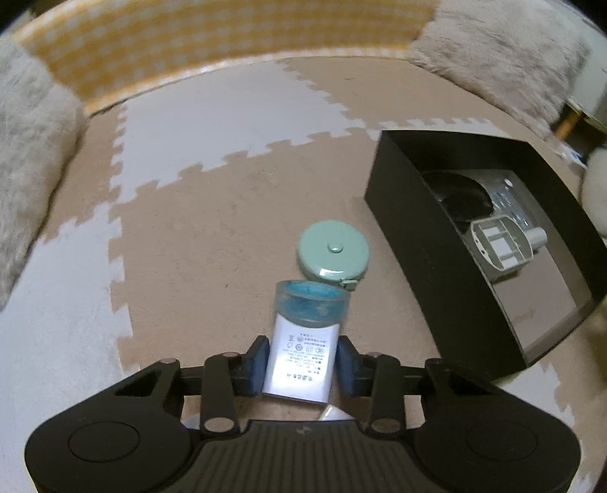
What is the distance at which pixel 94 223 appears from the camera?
21.3 cm

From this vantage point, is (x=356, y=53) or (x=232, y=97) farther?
(x=356, y=53)

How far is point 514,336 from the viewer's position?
104 mm

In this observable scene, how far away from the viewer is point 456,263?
0.14 meters

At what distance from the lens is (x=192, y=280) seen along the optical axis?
0.622 ft

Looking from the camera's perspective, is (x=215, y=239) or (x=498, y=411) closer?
(x=498, y=411)

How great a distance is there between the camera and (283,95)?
1.091ft

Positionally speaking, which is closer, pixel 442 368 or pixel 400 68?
pixel 442 368

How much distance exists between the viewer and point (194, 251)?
201 mm

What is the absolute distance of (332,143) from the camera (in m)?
0.28

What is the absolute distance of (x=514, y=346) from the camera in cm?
10.4

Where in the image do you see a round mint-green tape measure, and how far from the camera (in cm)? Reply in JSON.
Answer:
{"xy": [333, 251], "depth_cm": 18.9}

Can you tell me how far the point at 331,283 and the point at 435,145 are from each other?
145 millimetres

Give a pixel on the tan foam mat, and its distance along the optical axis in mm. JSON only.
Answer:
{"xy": [213, 235], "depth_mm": 209}

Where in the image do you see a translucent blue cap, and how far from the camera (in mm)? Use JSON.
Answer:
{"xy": [311, 302], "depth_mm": 145}

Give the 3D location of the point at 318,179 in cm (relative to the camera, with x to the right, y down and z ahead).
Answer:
(1.4, -8.7, 24.4)

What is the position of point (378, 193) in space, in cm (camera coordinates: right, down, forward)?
(5.8, -6.3, 20.4)

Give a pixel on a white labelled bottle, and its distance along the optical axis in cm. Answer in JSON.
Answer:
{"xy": [301, 360], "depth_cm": 13.9}

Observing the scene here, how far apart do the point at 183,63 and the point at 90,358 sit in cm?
48.0

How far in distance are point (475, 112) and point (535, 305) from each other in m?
0.38

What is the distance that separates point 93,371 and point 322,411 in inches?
6.21
